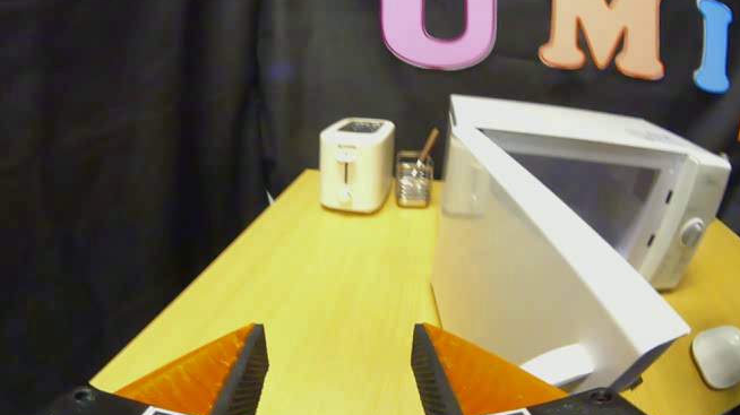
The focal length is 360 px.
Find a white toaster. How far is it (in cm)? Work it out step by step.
Position in the image: (356, 140)
Endpoints: (319, 163), (391, 166)
Size in pixels = √((391 − 319)² + (166 − 163)²) = 72 px
Physical size ≈ 13.0 cm
Depth = focal length × physical size / size in pixels = 360 × 13.0 / 72 = 65.0 cm
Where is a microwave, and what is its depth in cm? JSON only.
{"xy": [562, 276], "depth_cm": 15.3}
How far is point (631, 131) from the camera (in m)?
0.393
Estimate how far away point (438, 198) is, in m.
0.728
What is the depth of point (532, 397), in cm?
7.3
